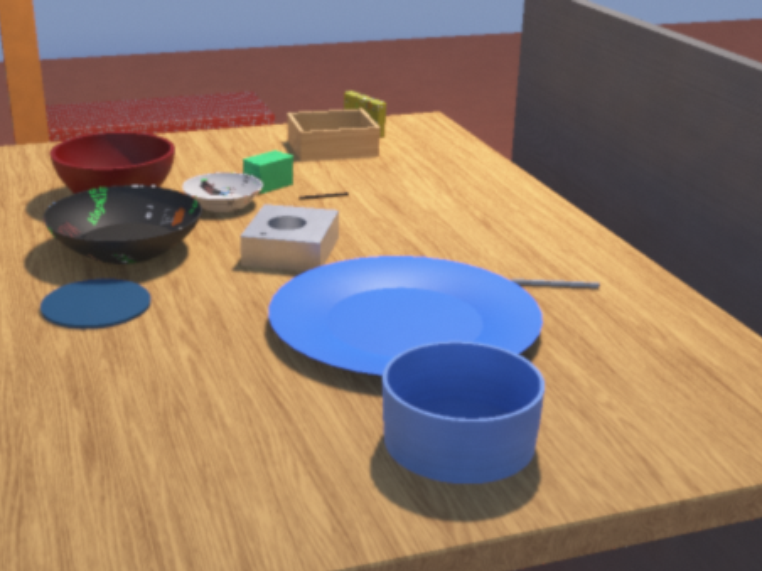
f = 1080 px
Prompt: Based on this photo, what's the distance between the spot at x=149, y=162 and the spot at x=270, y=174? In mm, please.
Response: 150

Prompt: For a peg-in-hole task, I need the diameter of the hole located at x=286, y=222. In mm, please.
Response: 40

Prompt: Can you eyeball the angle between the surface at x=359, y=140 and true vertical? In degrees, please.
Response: 0

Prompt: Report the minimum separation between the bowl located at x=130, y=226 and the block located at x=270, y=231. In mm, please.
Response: 48

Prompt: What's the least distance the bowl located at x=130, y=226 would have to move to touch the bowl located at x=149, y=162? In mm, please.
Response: 9

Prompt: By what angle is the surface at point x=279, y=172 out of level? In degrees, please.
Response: 90

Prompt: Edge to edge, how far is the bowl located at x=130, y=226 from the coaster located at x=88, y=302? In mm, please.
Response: 23

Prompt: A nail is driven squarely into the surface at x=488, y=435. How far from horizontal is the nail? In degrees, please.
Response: 1

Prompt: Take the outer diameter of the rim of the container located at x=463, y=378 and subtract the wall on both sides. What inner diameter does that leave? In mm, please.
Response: 109

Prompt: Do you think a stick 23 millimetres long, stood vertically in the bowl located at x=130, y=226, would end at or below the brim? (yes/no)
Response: Yes.

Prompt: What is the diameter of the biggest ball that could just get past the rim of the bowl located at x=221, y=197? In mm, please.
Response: 86

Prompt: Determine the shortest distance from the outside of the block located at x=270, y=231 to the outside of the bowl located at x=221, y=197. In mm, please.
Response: 54

